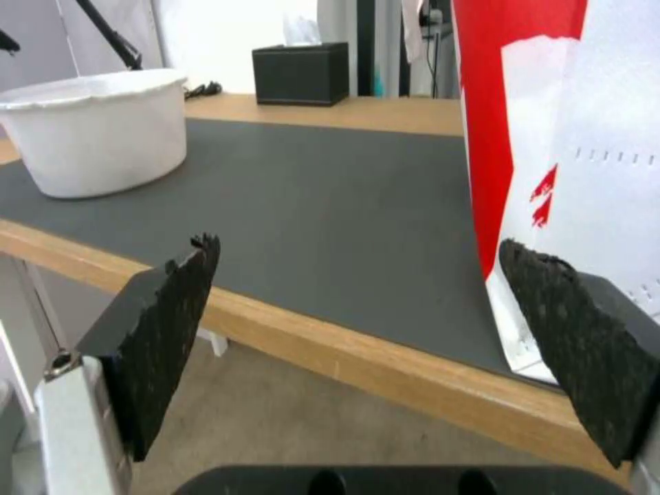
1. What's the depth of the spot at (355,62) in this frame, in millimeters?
Maybe 1048 millimeters.
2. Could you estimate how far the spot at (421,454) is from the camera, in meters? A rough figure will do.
Around 1.04 meters.
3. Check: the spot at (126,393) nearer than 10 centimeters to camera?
yes
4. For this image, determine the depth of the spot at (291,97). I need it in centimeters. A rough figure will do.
Approximately 79 centimeters.
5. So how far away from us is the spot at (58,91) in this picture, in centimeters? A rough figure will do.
That's 50 centimeters.
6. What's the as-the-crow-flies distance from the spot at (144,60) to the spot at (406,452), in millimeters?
Roughly 1230 millimeters.
